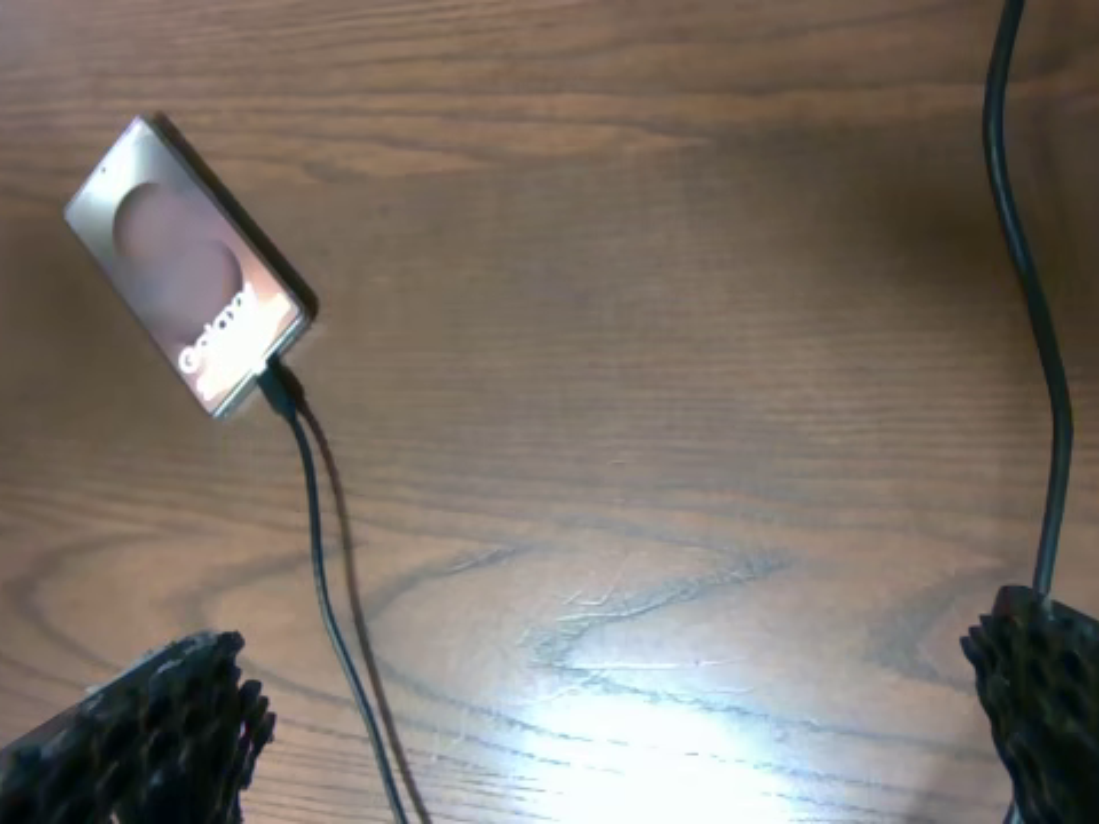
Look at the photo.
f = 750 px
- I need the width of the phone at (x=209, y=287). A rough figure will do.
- 0.08 m
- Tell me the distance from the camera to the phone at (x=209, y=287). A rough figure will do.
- 0.38 m
